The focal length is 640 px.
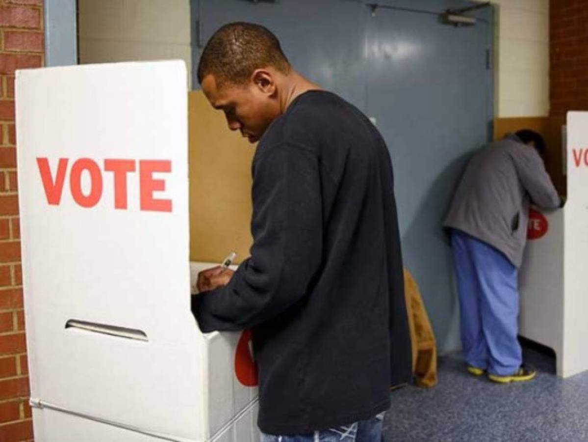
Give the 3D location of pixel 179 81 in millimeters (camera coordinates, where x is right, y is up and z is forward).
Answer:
(-207, 252, 1159)

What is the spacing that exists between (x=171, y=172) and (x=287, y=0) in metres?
1.99

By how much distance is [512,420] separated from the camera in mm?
2812

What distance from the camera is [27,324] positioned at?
1.42 meters

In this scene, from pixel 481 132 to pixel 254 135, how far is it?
2.60m

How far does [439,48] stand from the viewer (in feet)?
11.5

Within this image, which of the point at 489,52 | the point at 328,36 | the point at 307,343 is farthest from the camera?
the point at 489,52

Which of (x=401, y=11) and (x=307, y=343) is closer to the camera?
(x=307, y=343)

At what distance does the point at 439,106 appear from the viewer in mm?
3527

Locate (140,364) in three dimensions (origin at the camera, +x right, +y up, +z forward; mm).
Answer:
(-305, -284, 1271)

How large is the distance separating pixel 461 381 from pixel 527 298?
641mm

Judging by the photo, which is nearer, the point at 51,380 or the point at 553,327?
the point at 51,380

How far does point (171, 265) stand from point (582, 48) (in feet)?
11.2

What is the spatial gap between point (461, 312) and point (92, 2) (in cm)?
235

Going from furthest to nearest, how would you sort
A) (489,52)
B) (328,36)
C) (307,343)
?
1. (489,52)
2. (328,36)
3. (307,343)

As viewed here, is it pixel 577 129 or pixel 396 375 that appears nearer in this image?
pixel 396 375

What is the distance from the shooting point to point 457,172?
3.63 meters

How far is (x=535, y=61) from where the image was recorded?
3.96 m

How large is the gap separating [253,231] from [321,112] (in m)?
0.26

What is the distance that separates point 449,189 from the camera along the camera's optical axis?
3.62 m

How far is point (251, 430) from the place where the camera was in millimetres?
1438

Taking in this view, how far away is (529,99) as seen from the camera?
3955 millimetres

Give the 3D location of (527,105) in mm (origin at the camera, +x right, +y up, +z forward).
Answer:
(1443, 713, 3947)
